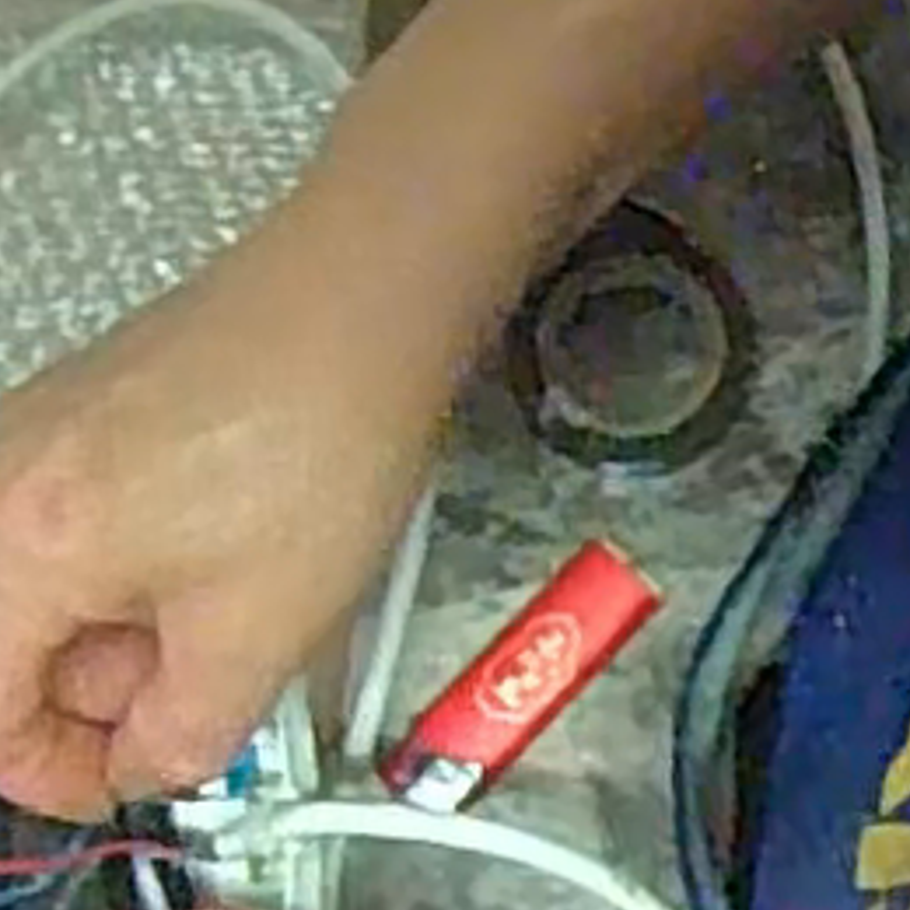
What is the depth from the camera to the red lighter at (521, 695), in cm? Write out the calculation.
Edge pixels: (636, 567), (403, 802)
True size parallel to the image plane: about 8.3 cm
Apparent size = sqrt((636 - 403)^2 + (802 - 567)^2) = 331 px
Focal length: about 2090 px
Distance = focal length * true size / apparent size = 2090 * 8.3 / 331 = 52.4 cm
